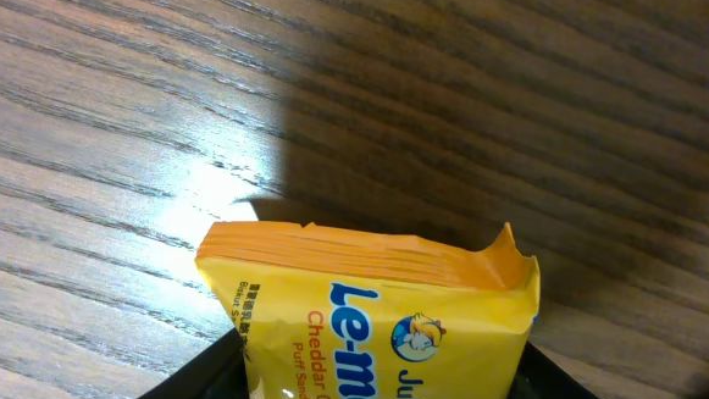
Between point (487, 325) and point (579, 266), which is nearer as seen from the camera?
point (487, 325)

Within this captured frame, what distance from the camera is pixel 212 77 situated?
0.074 meters

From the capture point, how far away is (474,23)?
0.068 meters

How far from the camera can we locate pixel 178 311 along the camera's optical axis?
0.097m

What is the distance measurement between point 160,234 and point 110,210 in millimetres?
11

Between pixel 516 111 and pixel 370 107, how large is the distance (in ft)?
0.092

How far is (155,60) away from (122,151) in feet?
0.067

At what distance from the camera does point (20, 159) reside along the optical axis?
0.083 m

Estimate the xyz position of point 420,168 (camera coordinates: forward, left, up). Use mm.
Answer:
(79, -13, 6)

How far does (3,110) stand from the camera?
3.11 inches

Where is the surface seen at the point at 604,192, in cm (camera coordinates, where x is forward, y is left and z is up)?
(7.9, -5.2, 0.2)

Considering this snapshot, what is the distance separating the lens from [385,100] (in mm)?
74

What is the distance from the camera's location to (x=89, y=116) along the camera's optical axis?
7.9cm

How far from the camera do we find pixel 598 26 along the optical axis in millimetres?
67

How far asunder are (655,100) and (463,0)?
1.64 inches

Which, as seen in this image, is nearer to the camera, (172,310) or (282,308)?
(282,308)

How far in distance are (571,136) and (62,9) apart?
0.316 feet

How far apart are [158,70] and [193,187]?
0.023m

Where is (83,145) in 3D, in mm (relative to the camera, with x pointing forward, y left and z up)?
(81, 54, 11)

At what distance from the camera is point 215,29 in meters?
0.071

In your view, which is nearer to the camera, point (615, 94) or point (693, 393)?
point (615, 94)
